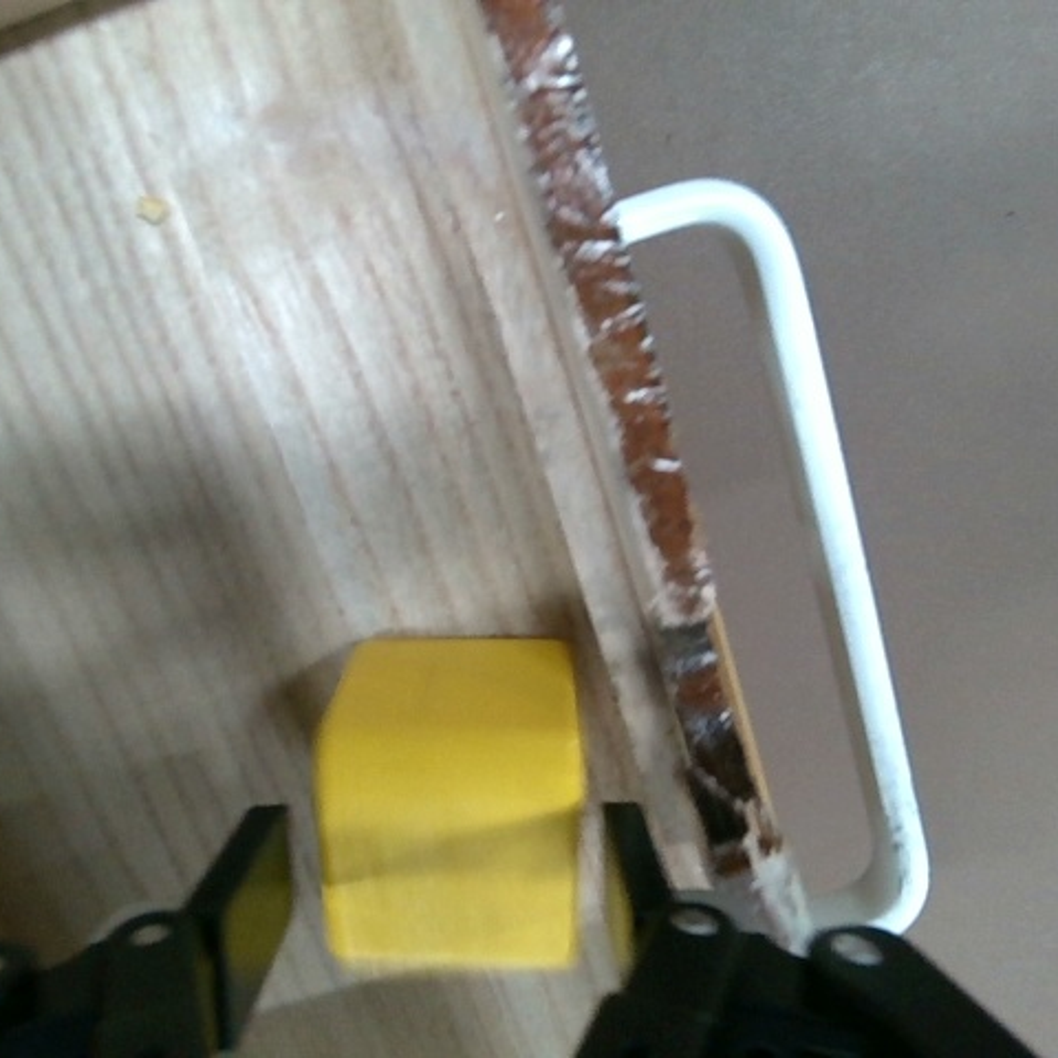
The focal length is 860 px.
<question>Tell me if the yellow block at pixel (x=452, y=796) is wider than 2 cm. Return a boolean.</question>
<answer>true</answer>
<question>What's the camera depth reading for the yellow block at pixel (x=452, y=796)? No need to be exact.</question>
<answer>approximately 15 cm</answer>
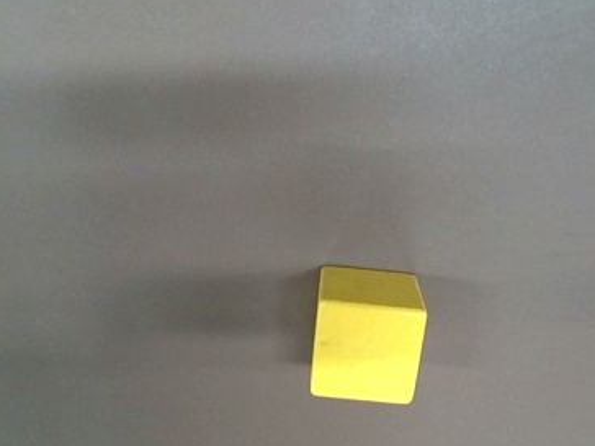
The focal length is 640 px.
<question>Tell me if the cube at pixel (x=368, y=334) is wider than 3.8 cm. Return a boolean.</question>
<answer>true</answer>
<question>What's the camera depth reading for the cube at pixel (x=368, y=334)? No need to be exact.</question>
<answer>approximately 28 cm</answer>
